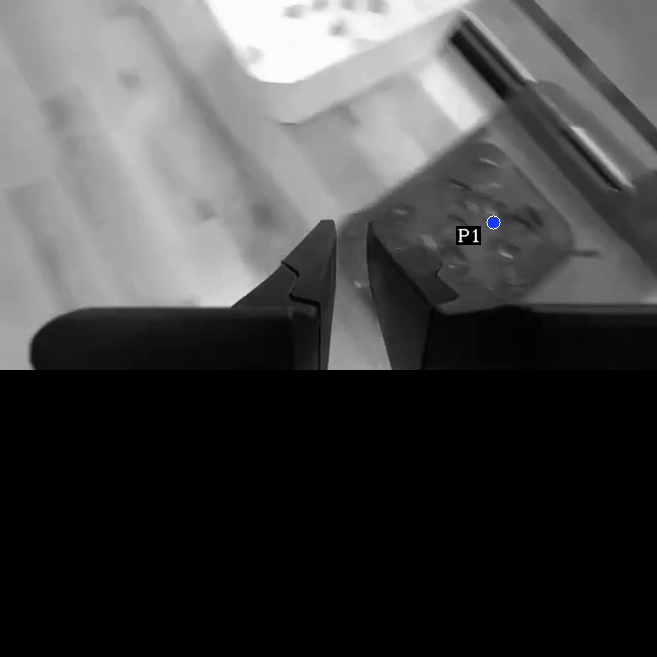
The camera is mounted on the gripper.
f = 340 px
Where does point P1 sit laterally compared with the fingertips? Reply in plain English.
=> That's 12.5 centimeters right.
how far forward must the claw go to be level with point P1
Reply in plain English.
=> About 14.7 centimeters along the axis.
